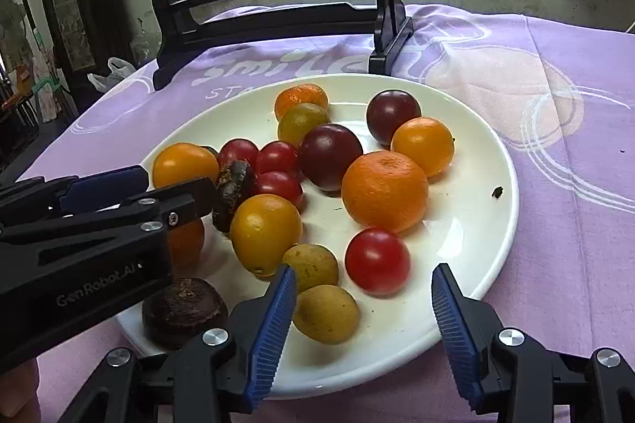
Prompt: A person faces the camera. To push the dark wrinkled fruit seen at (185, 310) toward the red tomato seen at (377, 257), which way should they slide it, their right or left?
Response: left

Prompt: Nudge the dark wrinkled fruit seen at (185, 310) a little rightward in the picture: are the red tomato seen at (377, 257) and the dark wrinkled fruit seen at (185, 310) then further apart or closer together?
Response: closer together

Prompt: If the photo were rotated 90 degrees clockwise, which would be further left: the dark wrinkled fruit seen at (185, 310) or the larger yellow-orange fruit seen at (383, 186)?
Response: the dark wrinkled fruit

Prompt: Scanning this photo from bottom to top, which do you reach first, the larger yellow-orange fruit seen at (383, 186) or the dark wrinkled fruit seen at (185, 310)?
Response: the dark wrinkled fruit

